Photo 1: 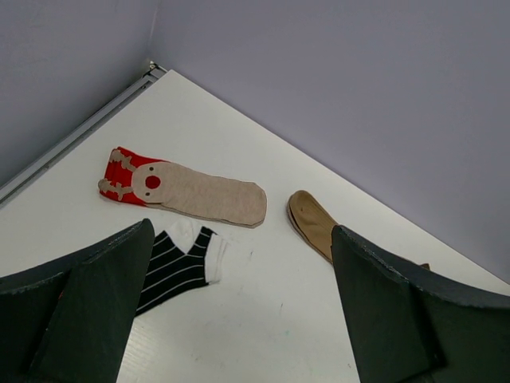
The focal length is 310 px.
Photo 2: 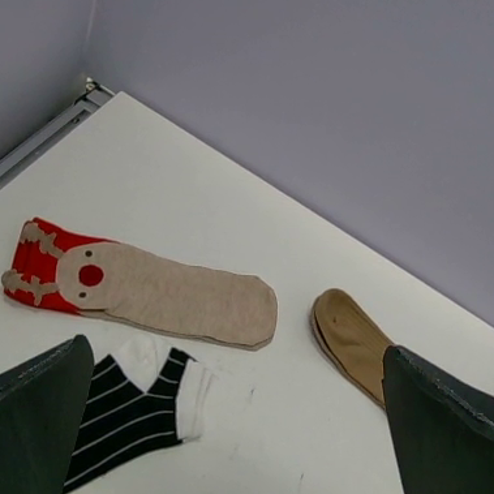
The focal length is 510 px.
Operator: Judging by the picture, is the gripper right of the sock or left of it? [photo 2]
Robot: right
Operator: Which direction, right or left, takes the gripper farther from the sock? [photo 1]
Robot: right
